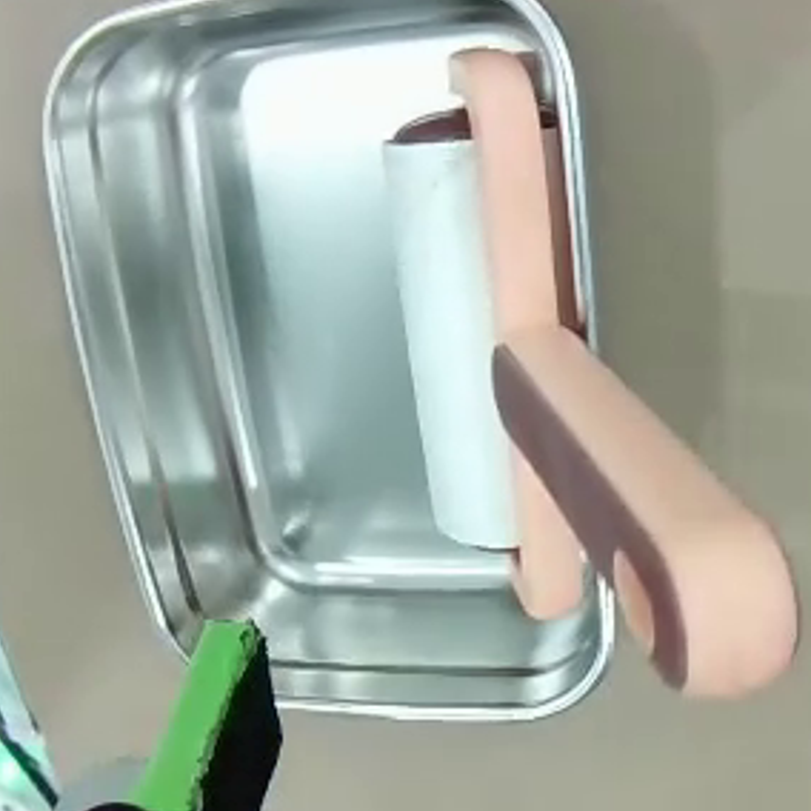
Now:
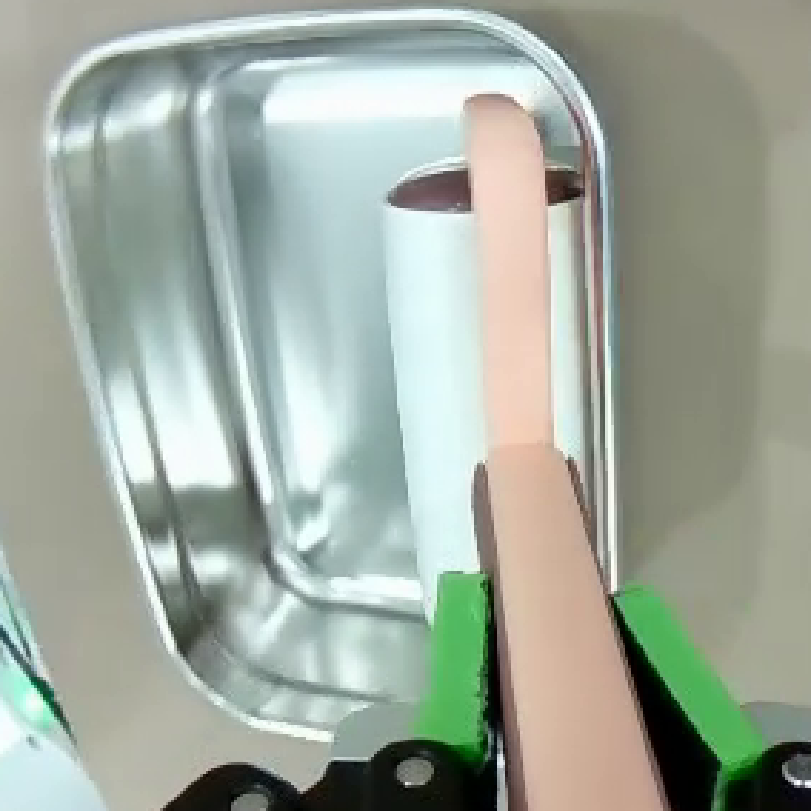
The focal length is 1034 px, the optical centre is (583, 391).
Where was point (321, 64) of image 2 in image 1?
[295, 48]
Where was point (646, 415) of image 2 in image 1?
[616, 363]
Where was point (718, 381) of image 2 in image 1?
[681, 323]
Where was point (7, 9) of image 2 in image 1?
out of view
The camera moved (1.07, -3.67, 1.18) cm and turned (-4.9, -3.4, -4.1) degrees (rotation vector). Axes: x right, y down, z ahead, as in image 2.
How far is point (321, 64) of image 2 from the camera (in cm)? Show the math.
Match in image 1: (295, 48)
Lens distortion: too large to triangulate
Estimated depth ≈ 24.1 cm
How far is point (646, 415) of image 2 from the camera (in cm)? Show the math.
Match in image 1: (616, 363)
Lens distortion: small
Without the rotation = (616, 363) rotated by (4.9, 3.4, 4.1) degrees = (683, 279)
Disparity in y = 279 − 415 = -136 px
Pixels from centre = 279 − 391 = -112 px
Depth = (focal length × move down − pixels from centre × move ahead) / disparity = (1034 × (-3.67) − (-112) × 1.18) / (-136) = (-3794.78 − (-132.16)) / (-136) = -3662.62 / (-136) = 26.9 cm
